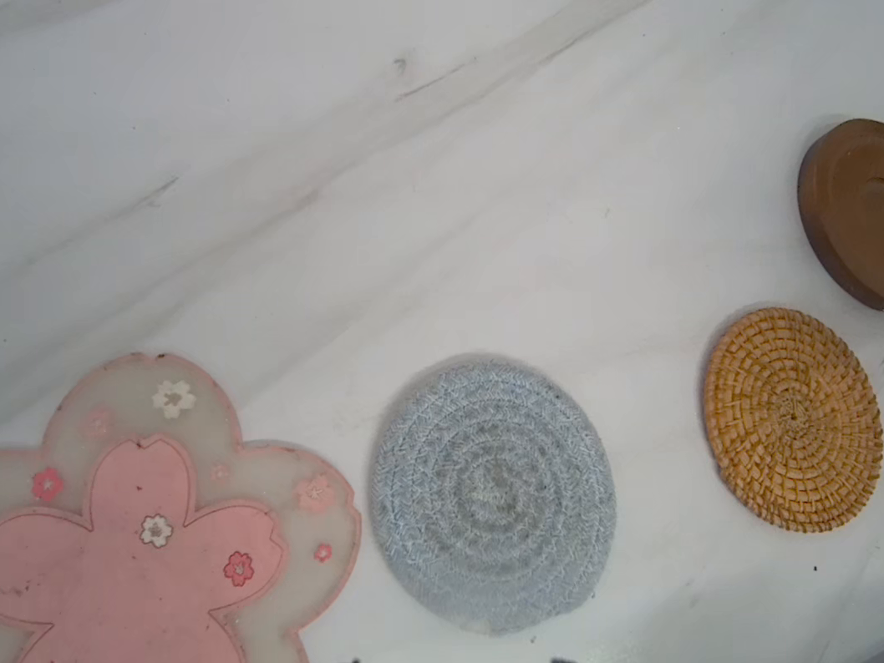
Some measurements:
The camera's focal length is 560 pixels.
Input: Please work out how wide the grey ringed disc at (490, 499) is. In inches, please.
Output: Approx. 4.2 in.
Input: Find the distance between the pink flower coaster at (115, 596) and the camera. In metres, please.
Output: Approx. 0.195 m.
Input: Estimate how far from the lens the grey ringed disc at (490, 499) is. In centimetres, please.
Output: Approx. 23.4 cm.
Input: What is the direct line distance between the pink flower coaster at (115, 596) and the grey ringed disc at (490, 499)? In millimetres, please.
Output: Approx. 140 mm.
